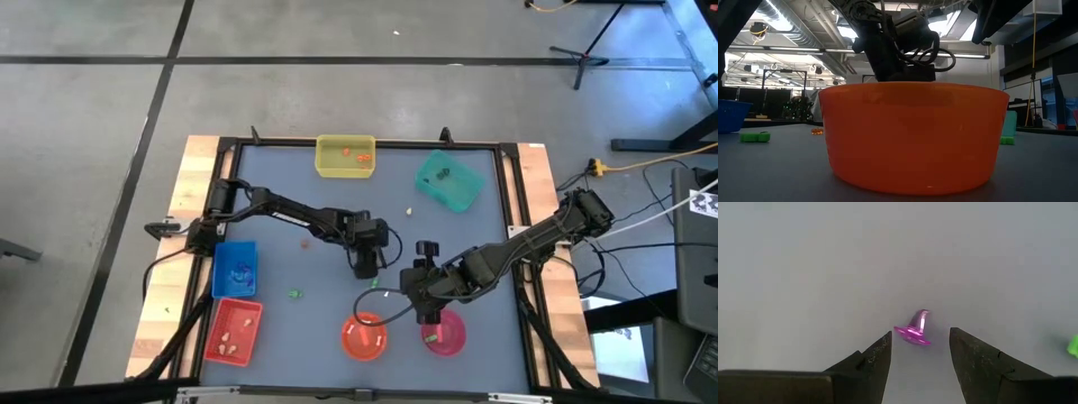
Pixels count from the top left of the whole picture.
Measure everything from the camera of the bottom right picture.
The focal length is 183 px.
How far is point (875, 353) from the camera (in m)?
0.07
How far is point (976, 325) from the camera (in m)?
0.11
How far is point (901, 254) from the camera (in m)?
0.12
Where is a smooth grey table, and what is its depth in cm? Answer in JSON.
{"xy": [802, 268], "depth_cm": 12.6}
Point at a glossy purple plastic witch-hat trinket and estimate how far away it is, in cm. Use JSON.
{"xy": [913, 328], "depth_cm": 11.4}
